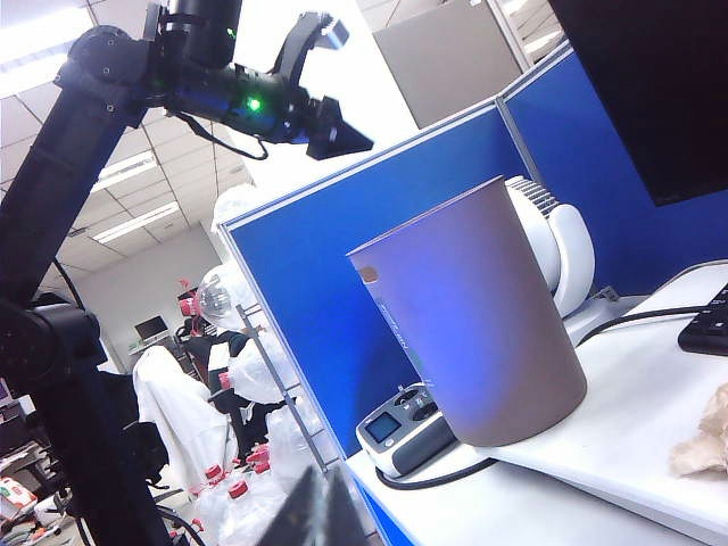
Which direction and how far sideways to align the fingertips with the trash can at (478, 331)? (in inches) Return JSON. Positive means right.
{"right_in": 4.3}
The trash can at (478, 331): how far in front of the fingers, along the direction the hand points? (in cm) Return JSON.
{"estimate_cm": 35.3}
